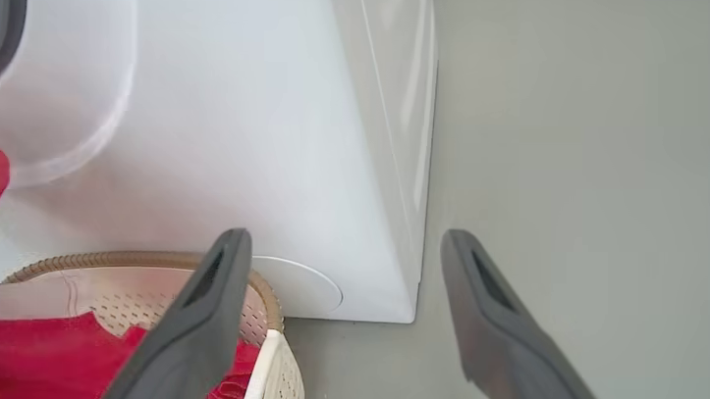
In this image, is the spot at (605,198) over 20 cm away from the camera?
yes

distance from camera to the spot at (428,324) in centimeters? Just the number.
44.1

What is the depth value of the spot at (73,215) in centimeters? Just the number.
36.3

